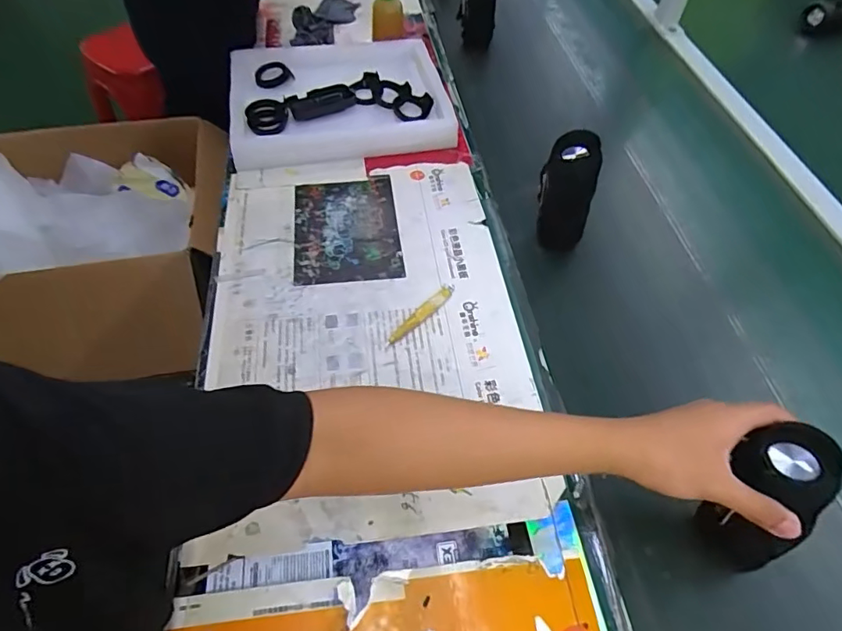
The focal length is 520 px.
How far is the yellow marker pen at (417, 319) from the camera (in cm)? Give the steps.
Edge pixels: (388, 341), (453, 287)
Actual span across the view ≈ 10.4 cm
Span in pixels = √((453 − 388)² + (341 − 287)²) = 85 px
Depth = focal length × actual span ÷ span in pixels = 520 × 10.4 ÷ 85 = 63.6 cm
